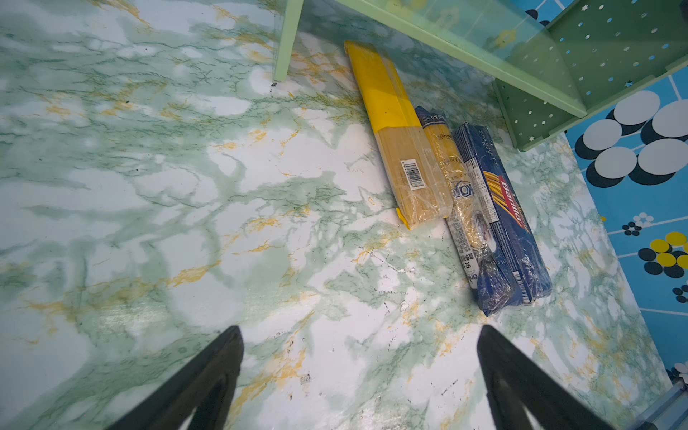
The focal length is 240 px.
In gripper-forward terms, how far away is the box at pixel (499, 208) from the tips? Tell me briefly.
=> Roughly 25.3 cm.
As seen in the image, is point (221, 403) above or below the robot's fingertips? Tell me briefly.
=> Point (221, 403) appears below the robot's fingertips in the image.
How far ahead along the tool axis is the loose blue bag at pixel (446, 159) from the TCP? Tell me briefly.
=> Approx. 26.8 cm.
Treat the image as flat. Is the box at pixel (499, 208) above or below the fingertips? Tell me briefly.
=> The box at pixel (499, 208) appears above the fingertips in the image.
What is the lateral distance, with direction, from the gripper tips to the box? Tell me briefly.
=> Maybe 21.2 cm right.
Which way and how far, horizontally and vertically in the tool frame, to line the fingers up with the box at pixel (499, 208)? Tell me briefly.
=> Go 21.2 cm right and 8.5 cm down.
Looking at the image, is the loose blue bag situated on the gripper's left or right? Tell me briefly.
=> Right.
